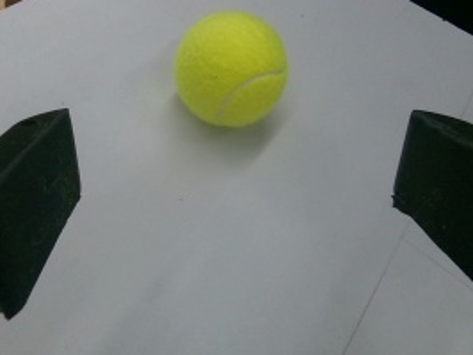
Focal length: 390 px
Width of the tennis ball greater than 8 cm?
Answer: No.
